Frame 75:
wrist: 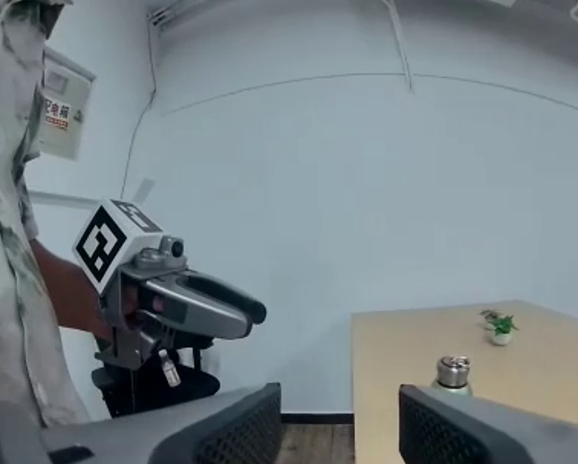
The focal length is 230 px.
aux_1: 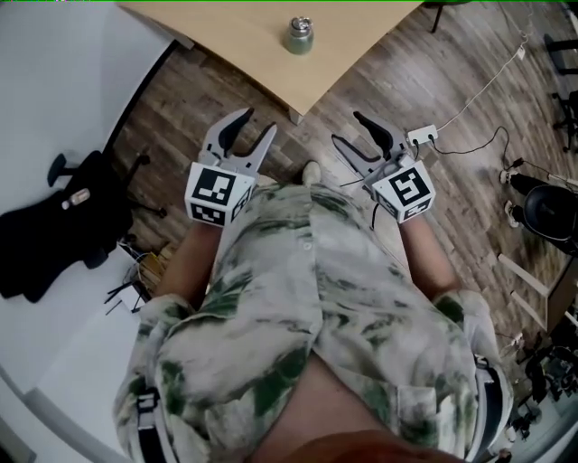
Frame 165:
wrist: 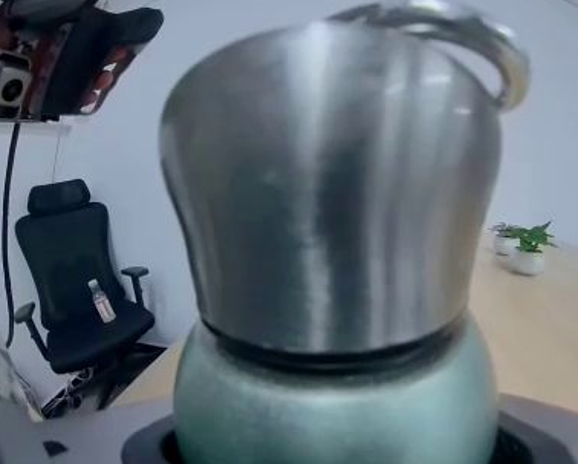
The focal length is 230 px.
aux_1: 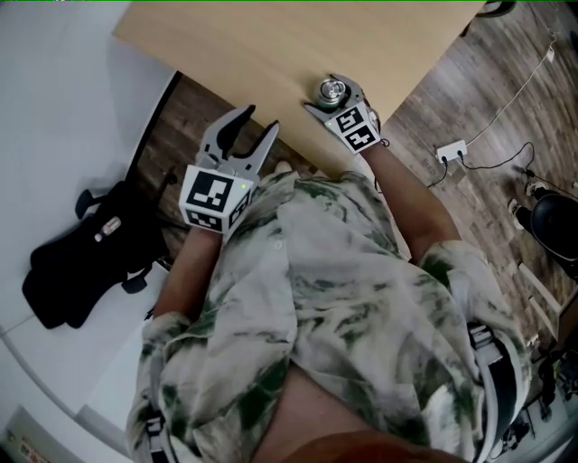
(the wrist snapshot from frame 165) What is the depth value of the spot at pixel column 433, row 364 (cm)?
4.4

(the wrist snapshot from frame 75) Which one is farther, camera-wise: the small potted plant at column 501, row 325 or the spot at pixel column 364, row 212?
spot at pixel column 364, row 212

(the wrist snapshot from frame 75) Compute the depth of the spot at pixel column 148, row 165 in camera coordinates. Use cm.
161.6

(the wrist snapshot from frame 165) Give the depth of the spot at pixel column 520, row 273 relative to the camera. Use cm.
27.6

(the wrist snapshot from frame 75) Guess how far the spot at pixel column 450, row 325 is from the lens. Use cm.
72.9

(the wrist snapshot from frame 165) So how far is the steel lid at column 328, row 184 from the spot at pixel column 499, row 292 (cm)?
33.4

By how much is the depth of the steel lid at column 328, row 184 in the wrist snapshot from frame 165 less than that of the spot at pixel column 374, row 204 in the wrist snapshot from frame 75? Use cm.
112.3

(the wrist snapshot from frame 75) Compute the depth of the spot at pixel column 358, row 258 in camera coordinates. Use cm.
116.6

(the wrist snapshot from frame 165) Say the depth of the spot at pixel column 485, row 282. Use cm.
26.5

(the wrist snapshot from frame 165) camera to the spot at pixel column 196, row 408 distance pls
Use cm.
5.4

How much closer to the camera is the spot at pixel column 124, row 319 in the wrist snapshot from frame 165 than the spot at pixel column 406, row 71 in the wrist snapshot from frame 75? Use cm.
20.2

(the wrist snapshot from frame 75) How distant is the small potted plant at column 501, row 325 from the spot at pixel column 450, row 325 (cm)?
27.4

